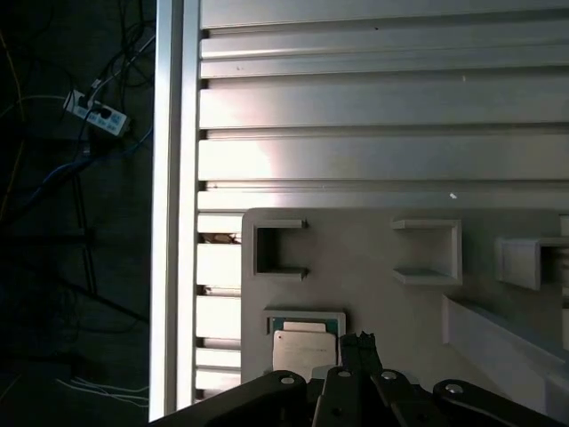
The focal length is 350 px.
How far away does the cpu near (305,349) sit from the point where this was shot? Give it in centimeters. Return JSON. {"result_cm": 23.7}
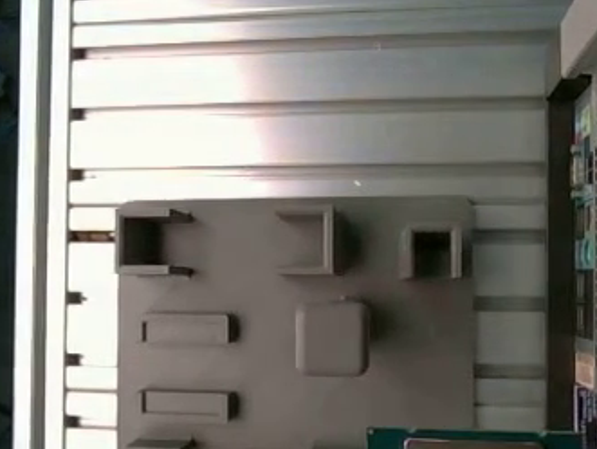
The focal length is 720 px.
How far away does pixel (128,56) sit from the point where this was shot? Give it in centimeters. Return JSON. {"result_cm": 47.0}
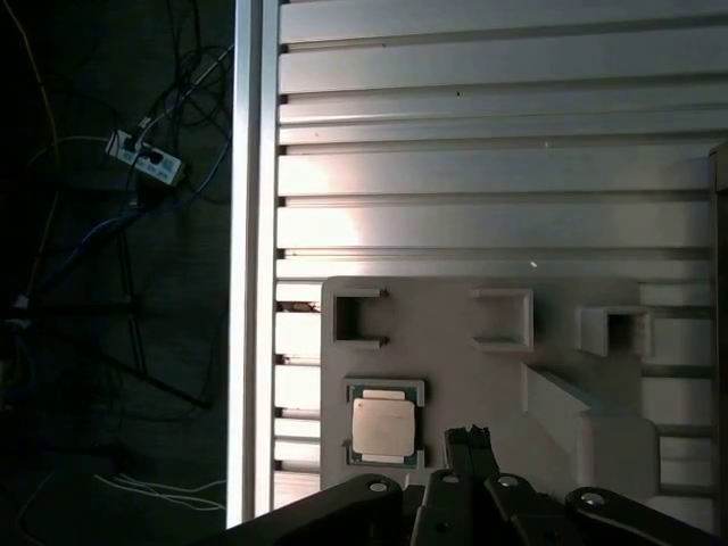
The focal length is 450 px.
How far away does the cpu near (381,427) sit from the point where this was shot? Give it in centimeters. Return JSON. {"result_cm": 30.7}
